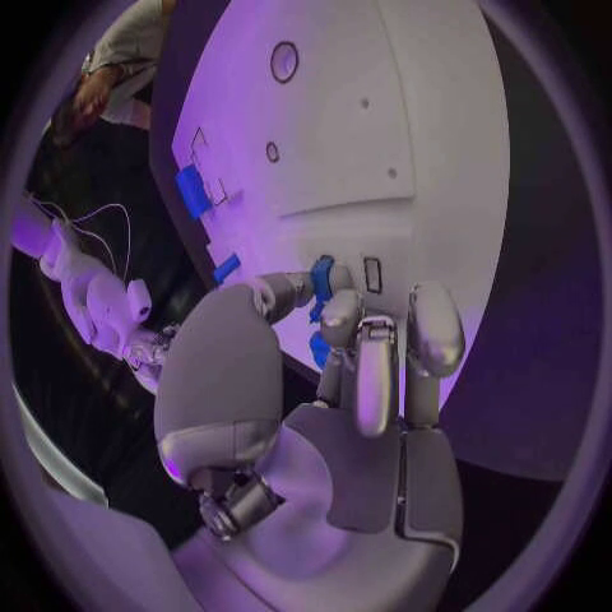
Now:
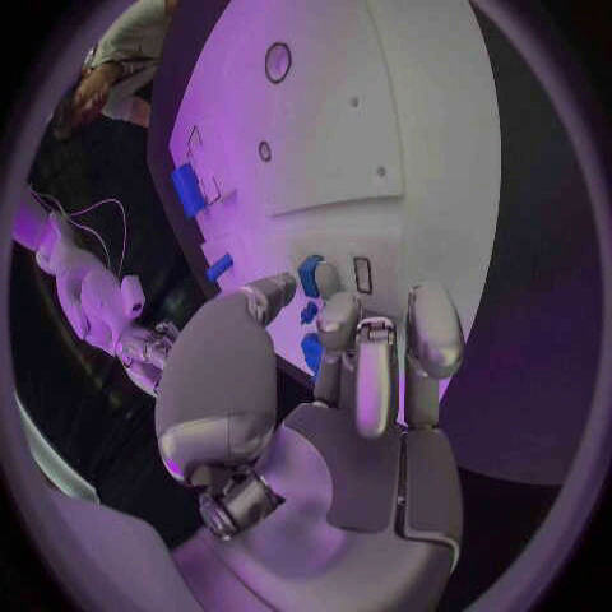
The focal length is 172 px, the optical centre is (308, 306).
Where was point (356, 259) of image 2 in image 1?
[366, 259]
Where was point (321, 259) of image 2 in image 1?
[332, 260]
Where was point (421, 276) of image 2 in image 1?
[430, 275]
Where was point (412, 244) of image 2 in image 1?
[422, 244]
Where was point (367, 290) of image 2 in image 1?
[377, 289]
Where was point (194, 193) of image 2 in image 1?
[199, 194]
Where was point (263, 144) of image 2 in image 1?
[270, 145]
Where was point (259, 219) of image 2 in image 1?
[267, 220]
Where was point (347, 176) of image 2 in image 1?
[357, 178]
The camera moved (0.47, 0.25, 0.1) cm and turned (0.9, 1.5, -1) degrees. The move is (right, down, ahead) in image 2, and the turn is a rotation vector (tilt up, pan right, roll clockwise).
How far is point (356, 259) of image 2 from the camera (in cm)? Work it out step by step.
Same point in image 1: (366, 259)
Lens distortion: too large to triangulate
Estimated depth: about 11.2 cm
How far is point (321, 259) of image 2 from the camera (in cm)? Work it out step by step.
Same point in image 1: (332, 260)
Lens distortion: too large to triangulate
Estimated depth: about 13.0 cm
